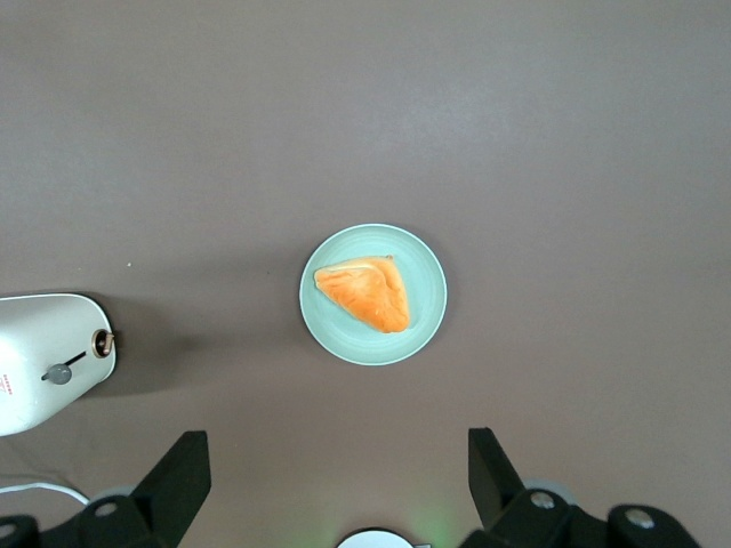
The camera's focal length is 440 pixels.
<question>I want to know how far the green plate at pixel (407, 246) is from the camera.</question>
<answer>59.8 cm</answer>
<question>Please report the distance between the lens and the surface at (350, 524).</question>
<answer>70.1 cm</answer>
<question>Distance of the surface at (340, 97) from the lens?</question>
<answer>56.6 cm</answer>
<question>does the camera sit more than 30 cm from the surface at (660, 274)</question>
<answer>Yes</answer>
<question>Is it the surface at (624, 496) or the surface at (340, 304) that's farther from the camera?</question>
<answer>The surface at (624, 496)</answer>
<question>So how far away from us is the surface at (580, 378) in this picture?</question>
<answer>65.2 cm</answer>
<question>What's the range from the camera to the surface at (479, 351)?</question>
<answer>64.1 cm</answer>
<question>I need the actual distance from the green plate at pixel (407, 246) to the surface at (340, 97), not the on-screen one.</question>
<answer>21.1 cm</answer>
